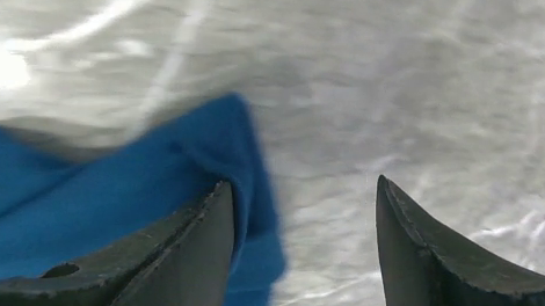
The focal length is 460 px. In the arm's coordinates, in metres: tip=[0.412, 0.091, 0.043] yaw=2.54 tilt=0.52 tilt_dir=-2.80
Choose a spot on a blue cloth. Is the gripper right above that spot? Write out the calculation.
Blue cloth: at (24, 210)
Where the gripper would land: (282, 147)
Offset right in the picture ≈ -0.088 m
Offset up in the picture ≈ -0.005 m
Picture right, in the arm's axes = (cos(yaw), sin(yaw)) = (cos(2.54), sin(2.54)) = (-0.824, 0.566)
Picture up, in the arm's axes = (-sin(yaw), cos(yaw)) = (-0.566, -0.824)
Move = offset right * picture right + offset up * picture up = -0.088 * (-0.824, 0.566) + (-0.005) * (-0.566, -0.824) = (0.075, -0.046) m
Target = tip + move = (0.412, 0.091) + (0.075, -0.046) = (0.487, 0.045) m
Distance to move = sqrt(0.075^2 + (-0.046)^2) = 0.088 m
Lined up (within 0.02 m)? 0.088 >= 0.02, so no
